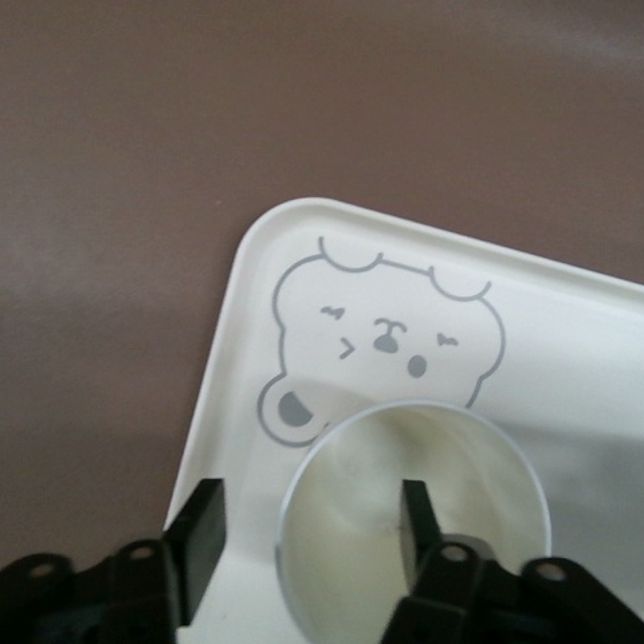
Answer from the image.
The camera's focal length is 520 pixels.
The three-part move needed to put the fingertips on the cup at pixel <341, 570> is 1.0 cm right, 2.3 cm down and 1.3 cm forward.
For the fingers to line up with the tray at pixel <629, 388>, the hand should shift 14.0 cm right.
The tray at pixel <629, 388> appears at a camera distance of 23.4 cm.
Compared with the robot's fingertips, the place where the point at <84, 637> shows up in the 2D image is lower.
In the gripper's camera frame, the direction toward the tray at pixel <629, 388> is up.
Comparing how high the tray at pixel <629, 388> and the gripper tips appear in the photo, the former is higher.
